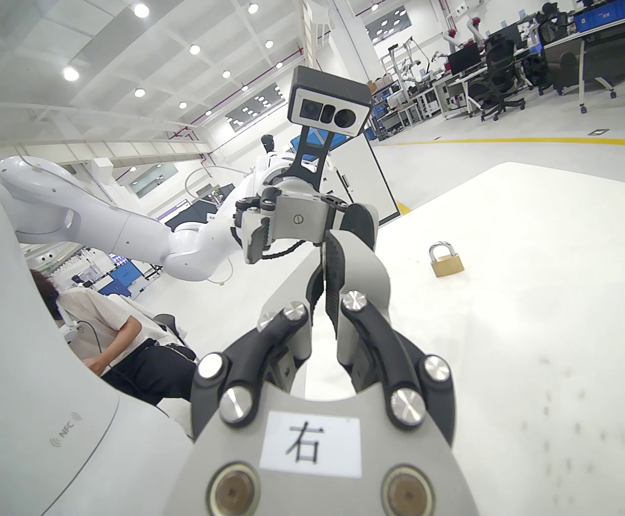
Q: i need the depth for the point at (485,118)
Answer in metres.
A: 3.640 metres
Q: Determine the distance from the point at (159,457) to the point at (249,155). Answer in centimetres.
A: 623.5 centimetres
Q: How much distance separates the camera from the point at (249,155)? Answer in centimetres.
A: 573.2 centimetres
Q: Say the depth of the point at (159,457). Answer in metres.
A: 0.292 metres
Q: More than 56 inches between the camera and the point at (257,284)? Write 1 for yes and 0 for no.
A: 1
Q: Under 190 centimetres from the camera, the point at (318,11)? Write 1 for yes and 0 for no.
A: 0
